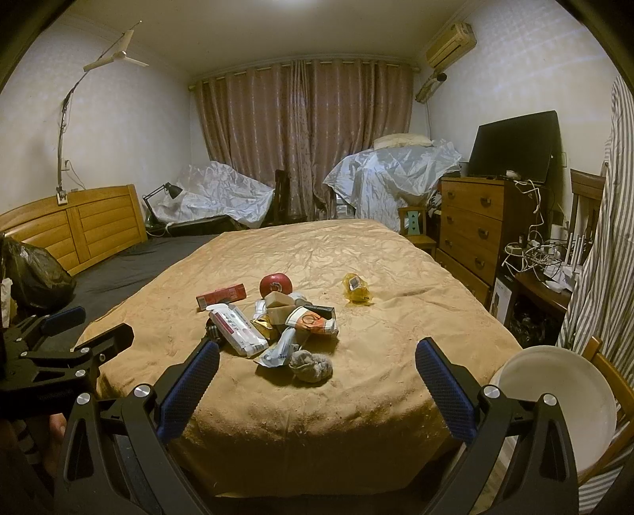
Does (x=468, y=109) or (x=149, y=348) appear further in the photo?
(x=468, y=109)

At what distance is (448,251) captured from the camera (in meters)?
1.668

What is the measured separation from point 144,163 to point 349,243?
1984mm

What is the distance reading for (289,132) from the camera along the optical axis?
2.361 meters

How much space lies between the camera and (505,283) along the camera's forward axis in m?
0.977

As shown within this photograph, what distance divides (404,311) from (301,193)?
7.606 ft

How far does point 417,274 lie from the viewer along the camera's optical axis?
65.9cm

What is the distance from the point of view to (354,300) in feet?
1.820

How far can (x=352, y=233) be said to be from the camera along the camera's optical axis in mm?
1204

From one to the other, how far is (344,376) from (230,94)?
3.076 metres

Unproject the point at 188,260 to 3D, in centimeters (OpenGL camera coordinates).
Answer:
(-60.3, 3.4, -101.1)

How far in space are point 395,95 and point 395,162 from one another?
119.2cm

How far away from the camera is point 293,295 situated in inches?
21.00

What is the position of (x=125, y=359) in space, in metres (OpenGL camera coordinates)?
(-0.396, -0.187, -0.355)

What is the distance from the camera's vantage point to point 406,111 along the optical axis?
7.694 ft

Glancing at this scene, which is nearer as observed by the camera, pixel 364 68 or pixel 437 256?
pixel 437 256

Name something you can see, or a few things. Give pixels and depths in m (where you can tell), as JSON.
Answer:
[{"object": "dresser", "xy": [472, 226], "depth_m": 1.301}, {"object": "bucket", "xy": [583, 403]}]

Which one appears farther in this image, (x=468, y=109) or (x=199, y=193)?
(x=199, y=193)
